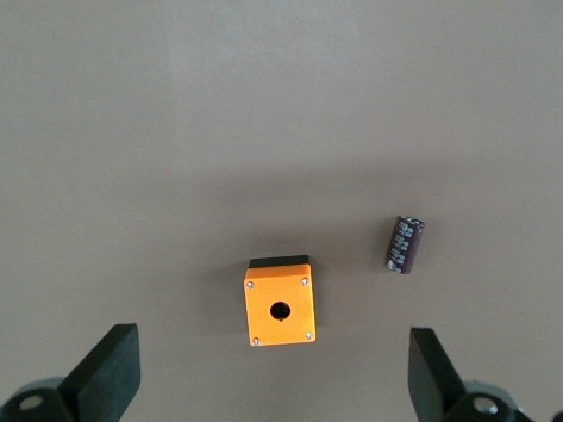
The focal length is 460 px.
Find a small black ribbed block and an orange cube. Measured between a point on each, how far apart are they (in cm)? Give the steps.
Small black ribbed block: at (405, 243), depth ≈ 52.1 cm
Orange cube: at (281, 304), depth ≈ 51.3 cm
Difference across the image ≈ 15.4 cm
Depth difference = 52.1 − 51.3 = 0.8 cm
Straight-line distance = √(difference across the image² + depth difference²) = √(15.4² + 0.8²) = 15.4 cm
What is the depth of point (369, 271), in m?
0.554
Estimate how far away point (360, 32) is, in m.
0.505
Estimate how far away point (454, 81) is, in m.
0.517
